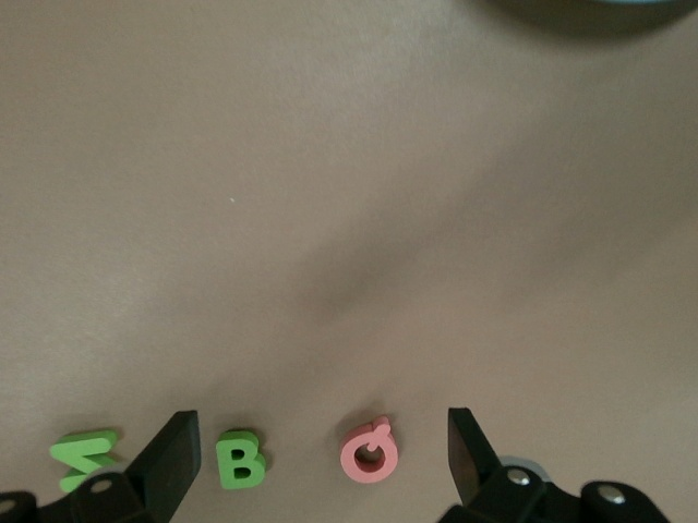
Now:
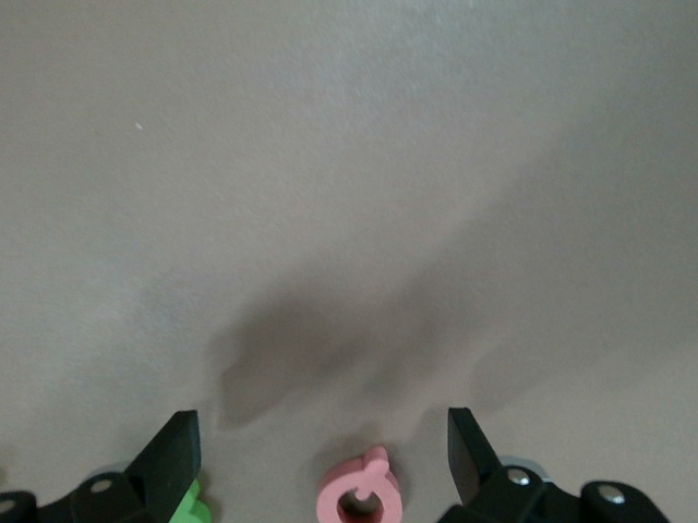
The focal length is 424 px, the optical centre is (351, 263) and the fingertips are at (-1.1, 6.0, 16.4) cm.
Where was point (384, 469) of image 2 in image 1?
[387, 430]
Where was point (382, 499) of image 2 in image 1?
[384, 451]
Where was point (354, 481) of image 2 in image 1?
[367, 438]
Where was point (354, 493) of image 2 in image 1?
[366, 446]
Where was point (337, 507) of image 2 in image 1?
[354, 456]
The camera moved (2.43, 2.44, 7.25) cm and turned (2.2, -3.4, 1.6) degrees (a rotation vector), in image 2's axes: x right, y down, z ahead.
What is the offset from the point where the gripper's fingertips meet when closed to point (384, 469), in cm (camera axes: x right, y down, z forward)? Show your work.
Match in image 1: (387, 430)
Lens distortion: small
Corrected for the turn = (387, 430) rotated by (-2.2, 3.4, -1.6) degrees = (418, 449)
Shift in x = 418 - 384 = 34 px
Pixels from centre = 418 - 351 = 67 px
Depth = (focal length · move right - pixels from centre · move ahead) / shift = (424 · 2.43 - 67 · 7.25) / 34 = (1030.32 - 485.75) / 34 = 544.57 / 34 = 16.0 cm
Right of the camera = (x - centre x) · depth / focal length = (384 - 351) · 16.0 / 424 = 1.2 cm
Down from the camera = (y - centre y) · depth / focal length = (469 - 263) · 16.0 / 424 = 7.8 cm
Offset = (right, down, depth) - fingertips = (1.2, 7.8, 16.0) - (-1.1, 6.0, 16.4) = (2.3, 1.8, -0.4) cm
Between the fingers? no
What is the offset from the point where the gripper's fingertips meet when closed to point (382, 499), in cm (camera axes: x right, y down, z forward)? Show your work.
Match in image 1: (384, 451)
Lens distortion: small
Corrected for the turn = (384, 451) rotated by (-2.2, 3.4, -1.6) degrees = (416, 471)
Shift in x = 416 - 382 = 34 px
Pixels from centre = 416 - 351 = 65 px
Depth = (focal length · move right - pixels from centre · move ahead) / shift = (424 · 2.43 - 65 · 7.25) / 34 = (1030.32 - 471.25) / 34 = 559.07 / 34 = 16.4 cm
Right of the camera ≈ 1.2 cm
Down from the camera ≈ 9.3 cm
Offset = (right, down, depth) - fingertips = (1.2, 9.3, 16.4) - (-1.1, 6.0, 16.4) = (2.3, 3.3, 0.0) cm
Between the fingers? no
